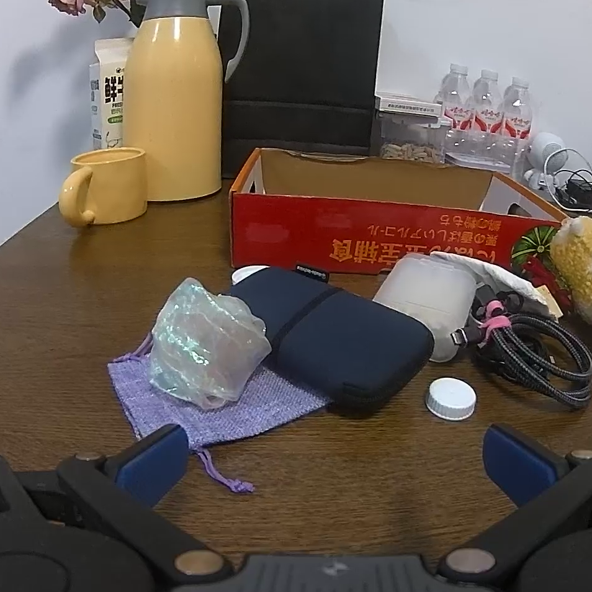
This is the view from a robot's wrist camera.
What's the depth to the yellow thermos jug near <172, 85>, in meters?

0.507 m

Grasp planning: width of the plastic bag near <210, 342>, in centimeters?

5.9 cm

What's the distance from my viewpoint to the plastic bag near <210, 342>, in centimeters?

22.8 cm

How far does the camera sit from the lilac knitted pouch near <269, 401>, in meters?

0.253 m

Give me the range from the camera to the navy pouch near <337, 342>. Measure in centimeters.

25.6 cm

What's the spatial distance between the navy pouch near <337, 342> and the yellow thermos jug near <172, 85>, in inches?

17.5 in

